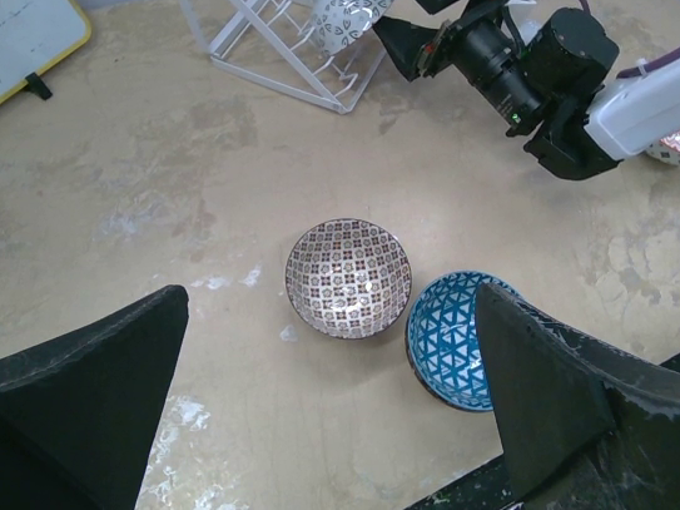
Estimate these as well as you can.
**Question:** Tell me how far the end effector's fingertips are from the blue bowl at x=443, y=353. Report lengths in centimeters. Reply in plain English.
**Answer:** Around 33.1 cm to the blue bowl at x=443, y=353.

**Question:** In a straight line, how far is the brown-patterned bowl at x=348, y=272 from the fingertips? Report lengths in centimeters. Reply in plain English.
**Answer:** roughly 35.1 cm

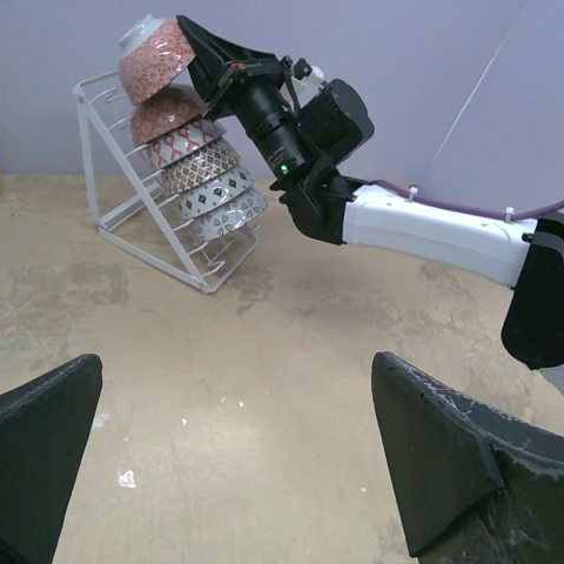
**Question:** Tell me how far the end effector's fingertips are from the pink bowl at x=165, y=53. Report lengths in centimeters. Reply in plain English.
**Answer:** Around 43.4 cm to the pink bowl at x=165, y=53.

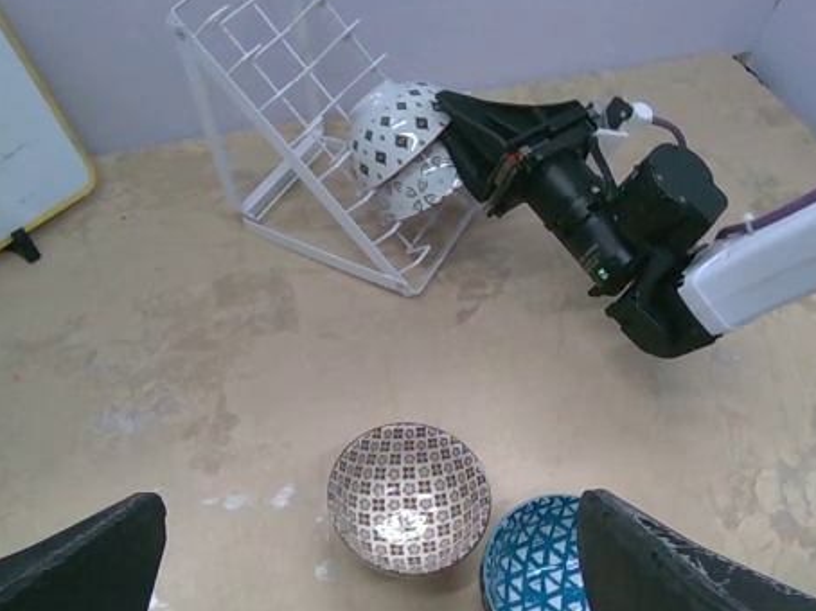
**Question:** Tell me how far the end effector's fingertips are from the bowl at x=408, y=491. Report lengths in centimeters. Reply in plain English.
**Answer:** Around 37.4 cm to the bowl at x=408, y=491.

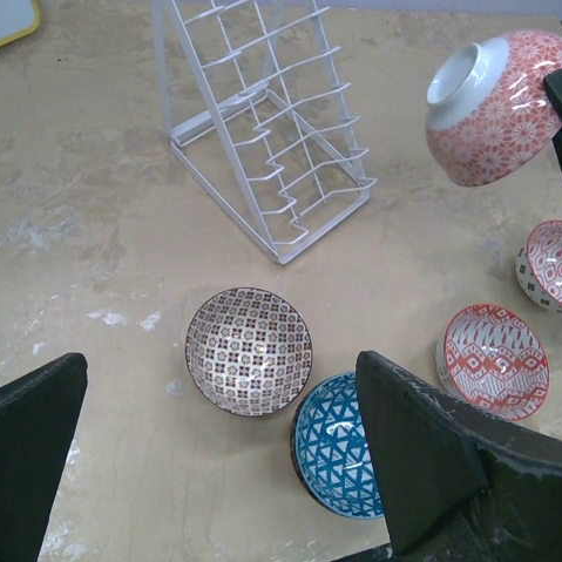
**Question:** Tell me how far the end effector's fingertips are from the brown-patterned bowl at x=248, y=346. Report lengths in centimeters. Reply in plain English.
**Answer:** Around 31.0 cm to the brown-patterned bowl at x=248, y=346.

